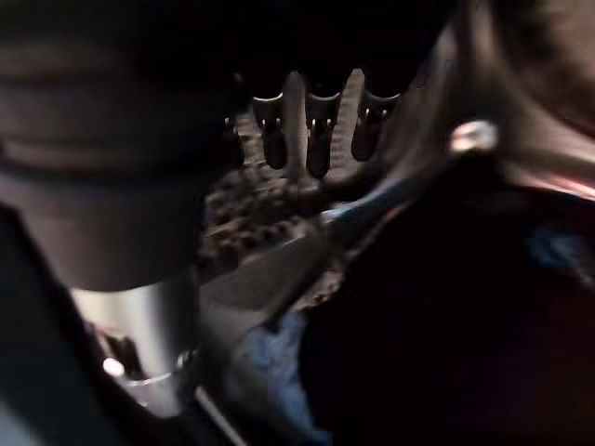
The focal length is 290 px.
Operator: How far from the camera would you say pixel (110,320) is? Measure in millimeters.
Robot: Looks like 76 millimeters.
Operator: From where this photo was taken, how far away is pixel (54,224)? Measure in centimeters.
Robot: Roughly 6.0 centimeters from the viewpoint.
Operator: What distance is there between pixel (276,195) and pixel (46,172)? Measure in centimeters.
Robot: My estimate is 10.8 centimeters.
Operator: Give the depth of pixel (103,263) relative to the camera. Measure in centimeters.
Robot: Approximately 6.6 centimeters.
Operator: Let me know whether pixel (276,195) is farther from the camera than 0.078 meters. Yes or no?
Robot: yes
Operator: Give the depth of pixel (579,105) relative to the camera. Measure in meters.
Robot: 0.126 meters or so.
